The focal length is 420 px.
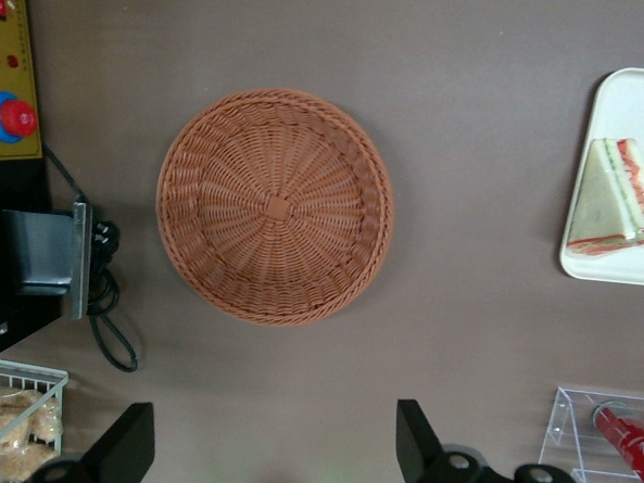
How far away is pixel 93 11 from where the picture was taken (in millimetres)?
532

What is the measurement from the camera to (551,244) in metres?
0.550

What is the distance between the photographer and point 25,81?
52.9 centimetres

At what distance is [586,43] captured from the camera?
490 mm

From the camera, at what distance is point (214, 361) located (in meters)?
0.634

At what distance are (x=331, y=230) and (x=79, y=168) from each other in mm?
354

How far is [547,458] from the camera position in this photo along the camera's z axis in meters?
0.624

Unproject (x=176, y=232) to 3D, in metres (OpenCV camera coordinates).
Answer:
(-0.186, -0.011, 0.544)

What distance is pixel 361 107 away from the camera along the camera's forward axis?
0.530 meters

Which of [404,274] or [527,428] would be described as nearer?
[404,274]

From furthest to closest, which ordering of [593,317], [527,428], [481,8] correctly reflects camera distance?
[527,428], [593,317], [481,8]

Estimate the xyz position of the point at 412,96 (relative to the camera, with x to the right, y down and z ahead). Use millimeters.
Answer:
(113, -182, 522)

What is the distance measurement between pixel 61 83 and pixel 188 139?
20.3cm

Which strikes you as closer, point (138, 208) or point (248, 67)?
point (248, 67)

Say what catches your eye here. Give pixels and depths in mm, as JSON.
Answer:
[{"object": "reddish-brown wicker basket", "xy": [274, 205], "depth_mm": 553}, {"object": "cream tray", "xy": [636, 105], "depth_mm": 499}, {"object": "sandwich", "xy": [616, 195], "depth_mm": 461}]

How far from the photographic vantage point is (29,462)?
640mm

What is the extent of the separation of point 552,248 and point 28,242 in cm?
67.2

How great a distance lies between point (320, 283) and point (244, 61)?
30.1 centimetres
